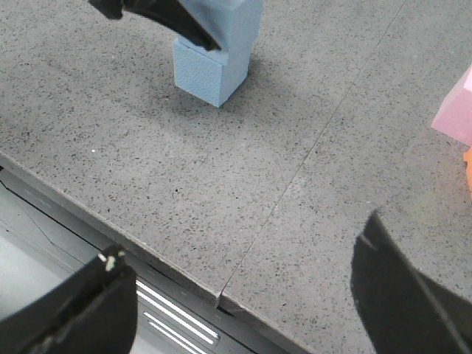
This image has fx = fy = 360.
Q: what's the side-to-side gap from the fingers to the blue block @ (210, 75)
In cm, please. Reply in plain English.
A: In the left-right direction, the blue block @ (210, 75) is displaced from the claw by 2.9cm to the left.
Q: what is distance of the blue block @ (210, 75) to the camera
In cm, please. Reply in plain English.
A: The depth of the blue block @ (210, 75) is 36.9cm.
Q: Looking through the wrist camera, do I go up or down to face the blue block @ (210, 75) head-on? Reply in plain English.
A: For pointing at the blue block @ (210, 75), the required shift in the wrist image is up.
